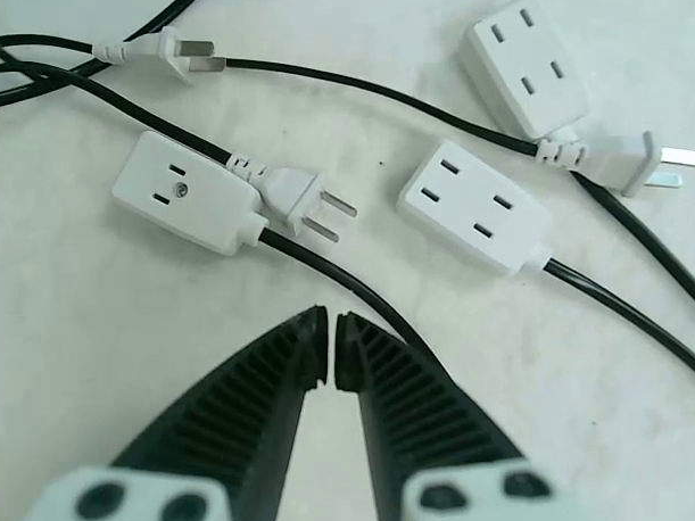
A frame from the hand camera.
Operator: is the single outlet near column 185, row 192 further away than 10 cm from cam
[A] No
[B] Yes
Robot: [B] Yes
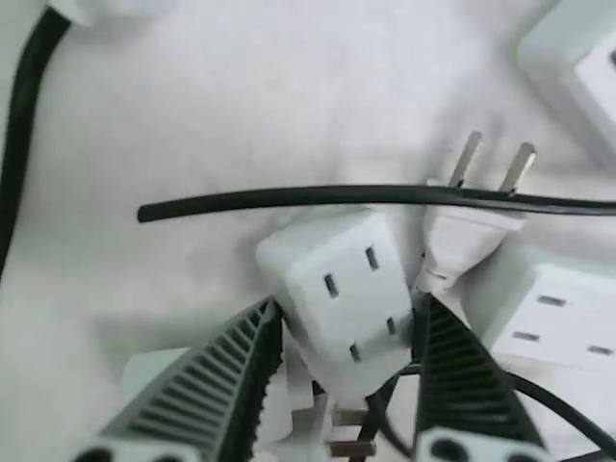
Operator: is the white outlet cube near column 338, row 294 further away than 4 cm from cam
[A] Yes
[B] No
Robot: [A] Yes
